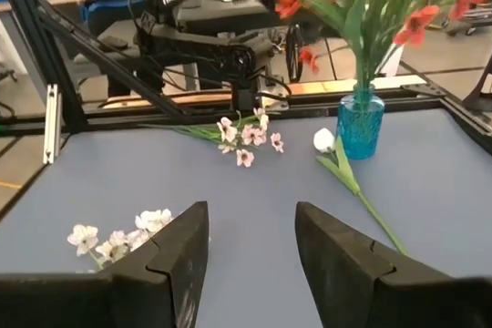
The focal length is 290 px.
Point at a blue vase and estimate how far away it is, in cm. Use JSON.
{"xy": [362, 106], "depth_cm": 42.3}
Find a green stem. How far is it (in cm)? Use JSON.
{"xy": [378, 218], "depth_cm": 35.6}
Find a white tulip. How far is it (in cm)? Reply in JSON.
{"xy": [323, 140], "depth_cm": 46.9}
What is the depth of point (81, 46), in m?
0.516
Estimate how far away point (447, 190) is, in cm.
38.4
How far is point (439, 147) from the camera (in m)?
0.457
